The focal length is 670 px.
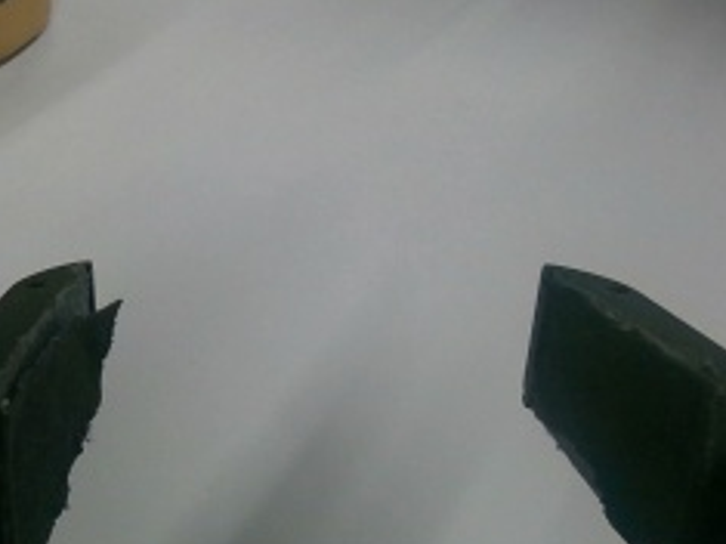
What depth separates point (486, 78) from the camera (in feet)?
0.869

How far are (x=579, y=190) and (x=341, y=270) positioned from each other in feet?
0.303

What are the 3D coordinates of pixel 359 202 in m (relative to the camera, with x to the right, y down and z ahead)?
(-0.002, -0.022, 0.215)

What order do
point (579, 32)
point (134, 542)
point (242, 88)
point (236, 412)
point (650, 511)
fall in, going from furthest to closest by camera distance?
point (579, 32), point (242, 88), point (236, 412), point (134, 542), point (650, 511)

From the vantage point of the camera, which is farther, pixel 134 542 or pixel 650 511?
pixel 134 542

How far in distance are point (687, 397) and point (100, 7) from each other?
245mm

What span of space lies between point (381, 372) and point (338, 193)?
0.063m

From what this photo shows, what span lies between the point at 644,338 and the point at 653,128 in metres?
0.206

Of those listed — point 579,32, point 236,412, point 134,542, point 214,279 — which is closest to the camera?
point 134,542

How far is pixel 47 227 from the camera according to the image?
0.184m

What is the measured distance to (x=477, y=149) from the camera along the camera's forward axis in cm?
24.1

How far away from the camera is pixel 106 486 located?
0.148m

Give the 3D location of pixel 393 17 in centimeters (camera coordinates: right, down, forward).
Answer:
(1.2, -10.4, 27.8)

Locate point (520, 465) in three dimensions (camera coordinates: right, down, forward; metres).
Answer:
(0.038, 0.048, 0.176)

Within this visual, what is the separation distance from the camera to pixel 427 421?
177 millimetres

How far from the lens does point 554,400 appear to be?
10.0 cm

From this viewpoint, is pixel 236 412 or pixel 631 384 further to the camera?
pixel 236 412

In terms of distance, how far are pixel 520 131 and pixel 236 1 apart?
0.122m

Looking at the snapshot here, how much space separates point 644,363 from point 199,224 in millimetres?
141

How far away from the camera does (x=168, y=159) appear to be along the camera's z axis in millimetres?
209

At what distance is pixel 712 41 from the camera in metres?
0.311

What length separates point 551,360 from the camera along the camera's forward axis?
0.331 feet

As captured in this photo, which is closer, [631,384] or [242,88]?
[631,384]
